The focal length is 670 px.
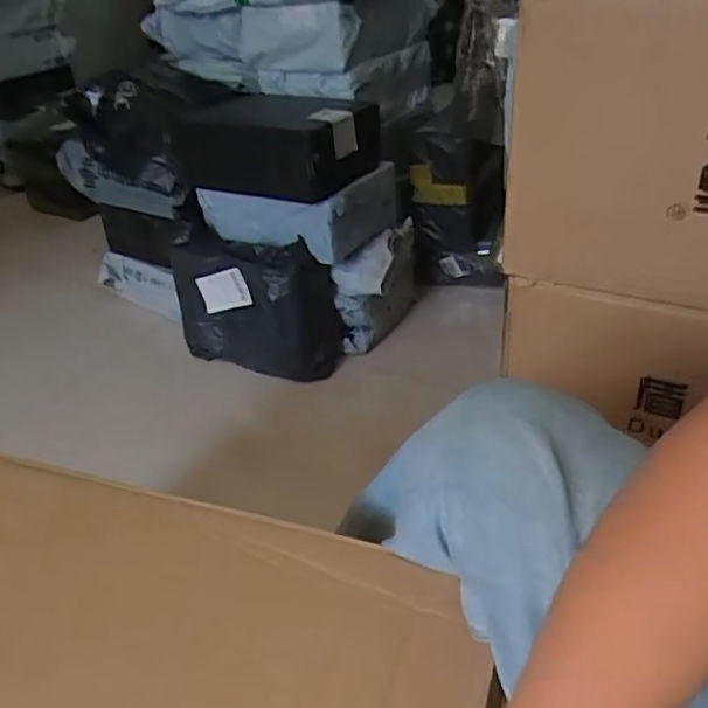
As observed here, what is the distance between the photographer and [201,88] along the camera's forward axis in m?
1.611

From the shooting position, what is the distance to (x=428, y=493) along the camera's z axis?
0.487 metres

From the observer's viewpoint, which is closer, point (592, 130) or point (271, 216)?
point (592, 130)

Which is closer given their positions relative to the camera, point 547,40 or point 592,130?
point 547,40

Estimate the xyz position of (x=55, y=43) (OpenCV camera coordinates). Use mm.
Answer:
(-1076, -1118, 2401)

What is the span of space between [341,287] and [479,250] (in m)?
0.408

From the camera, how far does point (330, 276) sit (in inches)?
51.58

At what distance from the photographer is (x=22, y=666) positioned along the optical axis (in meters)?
0.465

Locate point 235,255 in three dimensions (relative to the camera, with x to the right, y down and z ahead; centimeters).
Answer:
(-23.1, -19.2, 129.9)

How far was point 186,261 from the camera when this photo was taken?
4.422ft

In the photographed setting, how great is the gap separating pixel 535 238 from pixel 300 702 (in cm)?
63.8

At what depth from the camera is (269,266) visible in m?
1.256

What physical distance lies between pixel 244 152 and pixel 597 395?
0.734 meters

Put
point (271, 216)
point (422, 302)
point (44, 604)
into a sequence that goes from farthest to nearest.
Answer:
point (422, 302)
point (271, 216)
point (44, 604)

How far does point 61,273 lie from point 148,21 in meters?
0.698

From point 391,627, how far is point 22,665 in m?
0.260

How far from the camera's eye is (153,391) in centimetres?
178.3

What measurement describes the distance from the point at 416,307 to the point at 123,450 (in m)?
0.918

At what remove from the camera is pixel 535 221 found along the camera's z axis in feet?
2.787

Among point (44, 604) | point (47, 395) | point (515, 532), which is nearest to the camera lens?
point (515, 532)

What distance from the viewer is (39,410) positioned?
5.954 ft

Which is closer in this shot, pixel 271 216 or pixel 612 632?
pixel 612 632

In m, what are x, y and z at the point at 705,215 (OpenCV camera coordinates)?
(0.397, -0.156, 0.753)
